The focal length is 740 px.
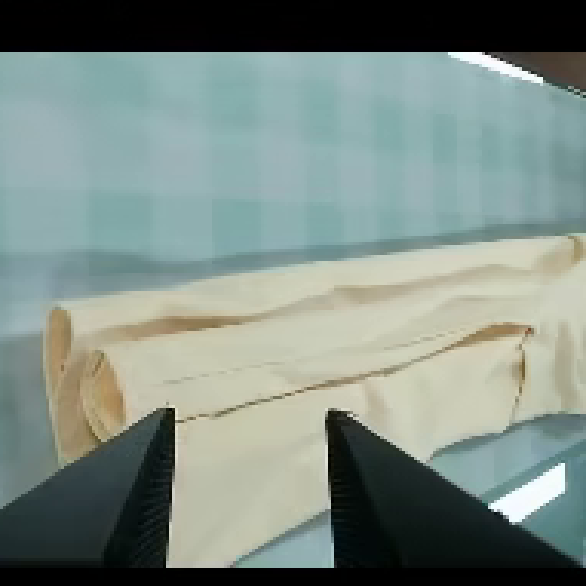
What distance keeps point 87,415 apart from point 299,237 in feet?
0.599

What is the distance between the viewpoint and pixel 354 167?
1.597ft

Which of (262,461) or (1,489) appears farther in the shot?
(262,461)

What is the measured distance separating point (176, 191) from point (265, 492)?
17.2 centimetres

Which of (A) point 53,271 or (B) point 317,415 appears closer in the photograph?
(A) point 53,271

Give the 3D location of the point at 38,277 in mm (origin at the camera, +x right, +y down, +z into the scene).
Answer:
(-110, -7, 316)

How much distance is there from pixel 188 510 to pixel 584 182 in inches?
23.07

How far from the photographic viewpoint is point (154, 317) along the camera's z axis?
1.134 ft

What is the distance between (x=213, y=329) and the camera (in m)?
0.377

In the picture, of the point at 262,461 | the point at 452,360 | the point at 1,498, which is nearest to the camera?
the point at 1,498

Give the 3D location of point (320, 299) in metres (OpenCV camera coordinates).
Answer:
(0.017, 0.004, 0.449)

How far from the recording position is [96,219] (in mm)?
340

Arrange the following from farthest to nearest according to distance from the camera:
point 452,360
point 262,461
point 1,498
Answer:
point 452,360 > point 262,461 > point 1,498

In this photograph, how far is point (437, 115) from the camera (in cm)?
56.6

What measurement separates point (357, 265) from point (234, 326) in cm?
12.2

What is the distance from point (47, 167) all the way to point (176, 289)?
87mm

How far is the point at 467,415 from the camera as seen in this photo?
546mm

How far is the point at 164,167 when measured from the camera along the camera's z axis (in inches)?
14.60

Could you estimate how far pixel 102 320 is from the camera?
0.317 m

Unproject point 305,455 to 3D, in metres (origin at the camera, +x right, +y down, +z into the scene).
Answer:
(0.007, 0.096, 0.430)

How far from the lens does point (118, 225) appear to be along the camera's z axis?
13.71 inches

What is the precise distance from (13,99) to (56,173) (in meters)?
0.035
